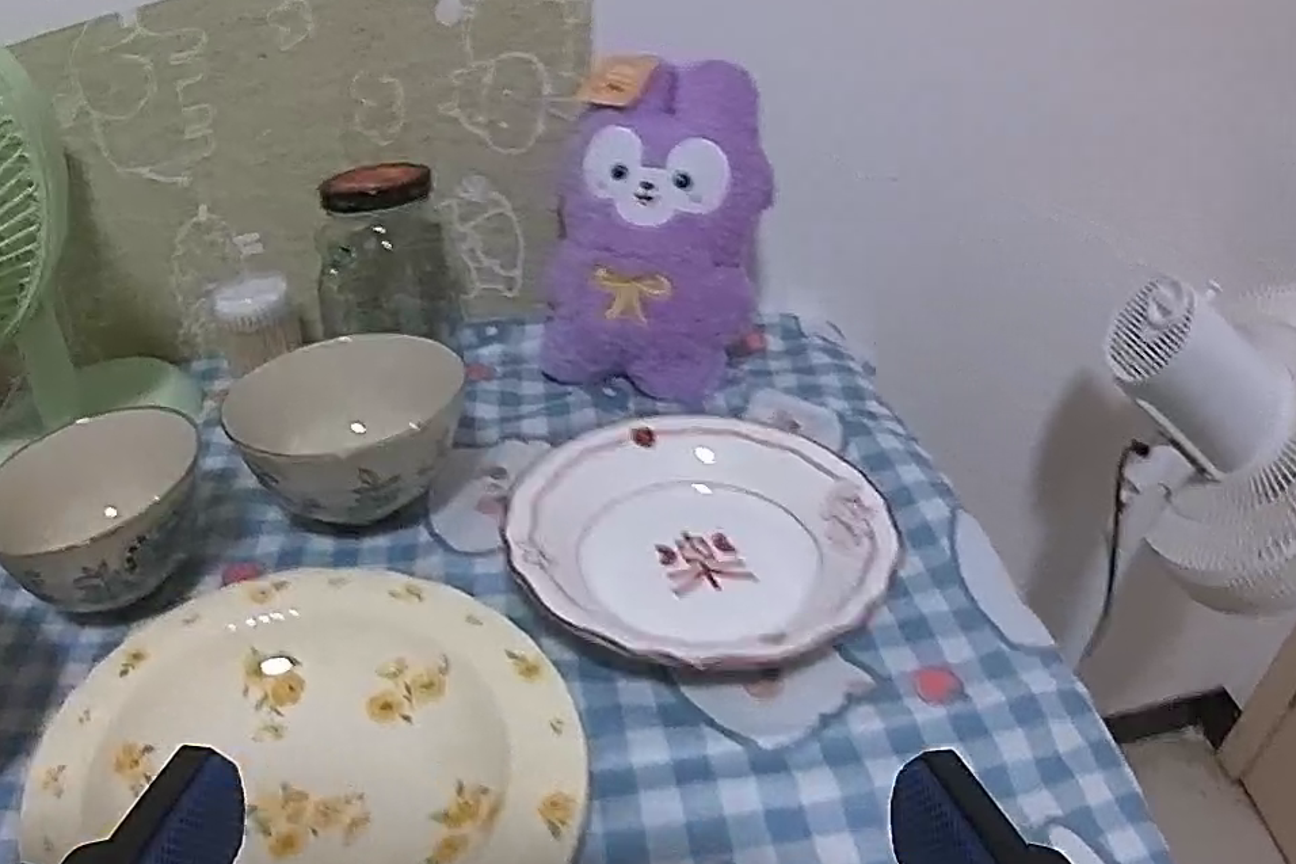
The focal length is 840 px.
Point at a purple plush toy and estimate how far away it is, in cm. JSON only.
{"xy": [666, 178], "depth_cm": 47.1}
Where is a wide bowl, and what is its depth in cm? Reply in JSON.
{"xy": [372, 410], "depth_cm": 44.8}
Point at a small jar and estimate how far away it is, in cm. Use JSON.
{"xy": [387, 269], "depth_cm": 48.8}
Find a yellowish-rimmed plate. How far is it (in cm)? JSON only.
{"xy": [403, 741], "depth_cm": 30.7}
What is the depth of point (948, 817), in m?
0.092
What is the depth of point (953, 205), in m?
0.578
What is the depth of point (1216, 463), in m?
0.511
